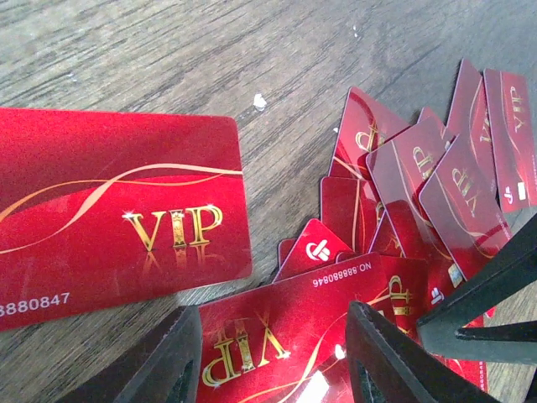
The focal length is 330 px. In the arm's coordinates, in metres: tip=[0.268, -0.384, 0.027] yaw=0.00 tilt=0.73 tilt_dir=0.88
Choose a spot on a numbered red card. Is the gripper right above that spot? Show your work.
Numbered red card: at (351, 206)
Spot straight below the gripper: (253, 315)
Error right in the picture ≈ 0.044 m
Error up in the picture ≈ 0.038 m
Picture right, in the arm's axes = (cos(yaw), sin(yaw)) = (cos(0.00), sin(0.00)) = (1.000, 0.000)
Picture up, in the arm's axes = (-sin(yaw), cos(yaw)) = (0.000, 1.000)
Move = error right × picture right + error up × picture up = 0.044 × (1.000, 0.000) + 0.038 × (0.000, 1.000) = (0.044, 0.038) m
New position = tip + move = (0.268, -0.384) + (0.044, 0.038) = (0.312, -0.346) m
Length of the move = √(0.044² + 0.038²) = 0.058 m
Lined up (within 0.02 m)? 0.058 ≥ 0.02, so no
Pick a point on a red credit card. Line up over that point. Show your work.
Red credit card: at (138, 206)
Spot straight below the gripper: (253, 315)
Error right in the picture ≈ -0.036 m
Error up in the picture ≈ 0.035 m
Picture right, in the arm's axes = (cos(yaw), sin(yaw)) = (cos(0.00), sin(0.00)) = (1.000, 0.000)
Picture up, in the arm's axes = (-sin(yaw), cos(yaw)) = (0.000, 1.000)
Move = error right × picture right + error up × picture up = -0.036 × (1.000, 0.000) + 0.035 × (0.000, 1.000) = (-0.036, 0.035) m
New position = tip + move = (0.268, -0.384) + (-0.036, 0.035) = (0.232, -0.349) m
Length of the move = √((-0.036)² + 0.035²) = 0.050 m
Lined up before the move (within 0.02 m)? 0.050 ≥ 0.02, so no
